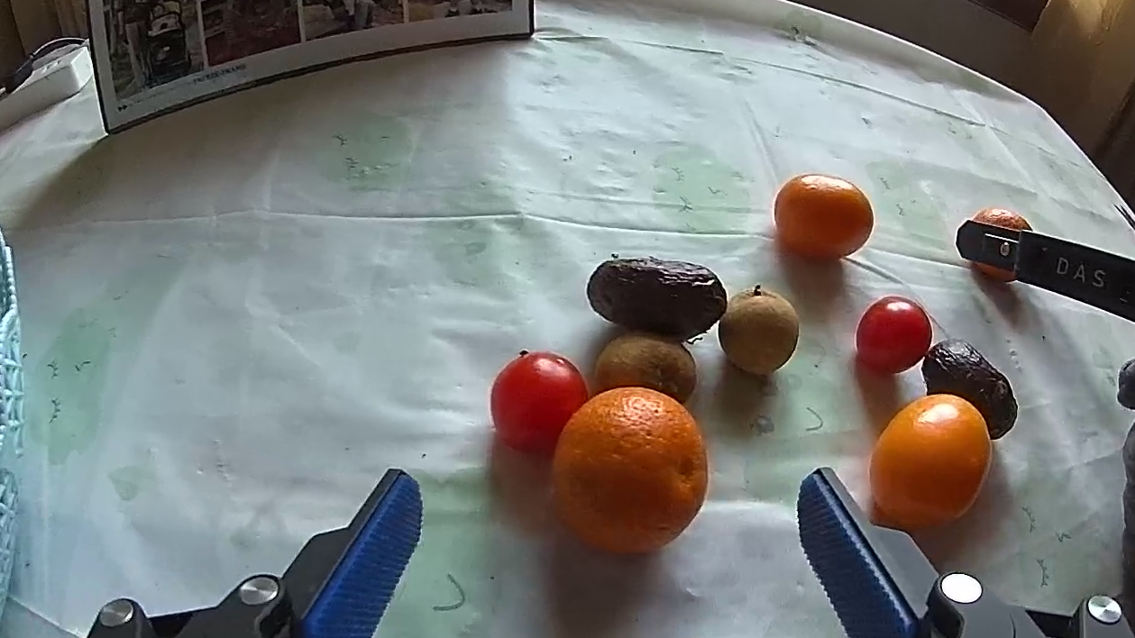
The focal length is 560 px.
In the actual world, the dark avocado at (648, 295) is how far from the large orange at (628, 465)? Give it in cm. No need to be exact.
It's about 6 cm.
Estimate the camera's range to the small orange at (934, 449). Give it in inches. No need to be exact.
Somewhere near 5 in.
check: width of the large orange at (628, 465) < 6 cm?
yes
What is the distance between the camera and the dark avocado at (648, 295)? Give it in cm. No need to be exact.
16 cm, roughly.
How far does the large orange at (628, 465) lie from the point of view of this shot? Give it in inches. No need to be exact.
The depth is 5 in.
